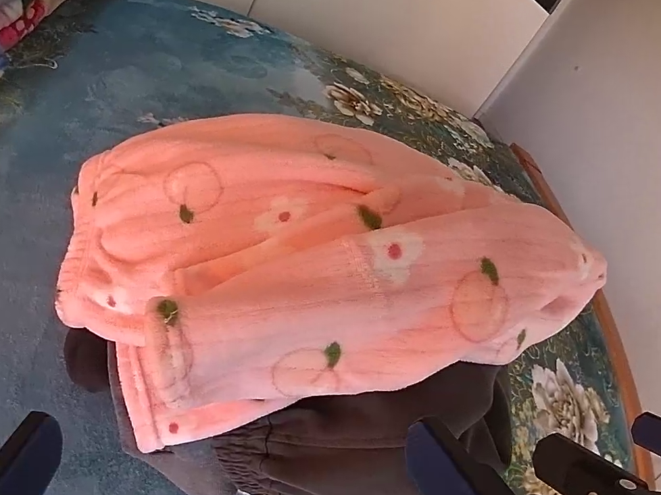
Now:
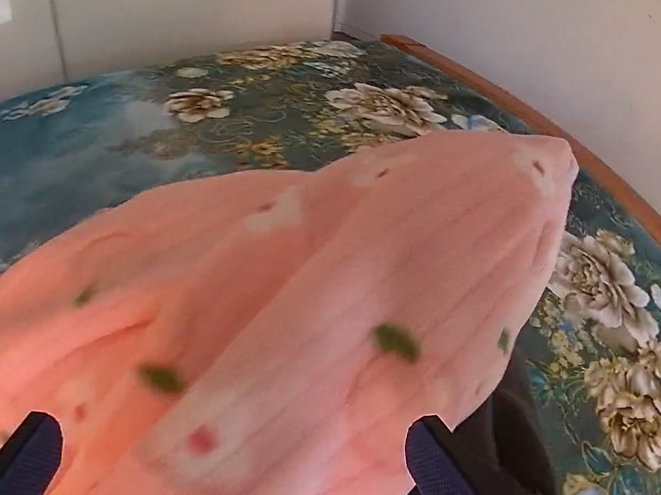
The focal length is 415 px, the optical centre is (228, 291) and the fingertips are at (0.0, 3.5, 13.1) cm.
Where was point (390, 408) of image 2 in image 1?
[475, 298]
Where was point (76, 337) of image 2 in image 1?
[309, 173]
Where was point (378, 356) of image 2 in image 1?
[479, 271]
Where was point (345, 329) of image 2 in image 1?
[471, 247]
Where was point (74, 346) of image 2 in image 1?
[302, 178]
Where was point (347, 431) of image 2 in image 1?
[450, 297]
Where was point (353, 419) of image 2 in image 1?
[456, 293]
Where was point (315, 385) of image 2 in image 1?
[448, 263]
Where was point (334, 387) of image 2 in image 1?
[455, 271]
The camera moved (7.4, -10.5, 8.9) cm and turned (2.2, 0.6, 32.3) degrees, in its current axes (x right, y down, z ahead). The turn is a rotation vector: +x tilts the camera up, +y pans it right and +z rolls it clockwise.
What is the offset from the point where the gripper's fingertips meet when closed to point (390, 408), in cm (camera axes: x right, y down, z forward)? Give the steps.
Match in image 1: (475, 298)
Lens distortion: too large to triangulate
Estimated depth ≈ 13.6 cm
Right of the camera ≈ 5.8 cm
Down from the camera ≈ 4.2 cm
Offset = (right, down, depth) - fingertips = (5.8, 4.2, 13.6) - (0.0, 3.5, 13.1) = (5.8, 0.7, 0.5) cm
Between the fingers? no
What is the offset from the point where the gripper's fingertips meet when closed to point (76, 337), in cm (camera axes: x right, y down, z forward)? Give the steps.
Match in image 1: (309, 173)
Lens distortion: small
Corrected for the turn = (309, 173) rotated by (-2.2, -0.6, -32.3) degrees = (234, 166)
Shift in y = 166 - 337 = -171 px
Pixels from centre = 166 - 291 = -125 px
Depth = (focal length × move down - pixels from centre × move ahead) / shift = (415 × (-10.5) - (-125) × 8.9) / (-171) = (-4357.5 - (-1112.5)) / (-171) = -3245 / (-171) = 19.0 cm
Right of the camera ≈ -7.3 cm
Down from the camera ≈ 2.2 cm
Offset = (right, down, depth) - fingertips = (-7.3, 2.2, 19.0) - (0.0, 3.5, 13.1) = (-7.3, -1.3, 5.9) cm
Between the fingers? no
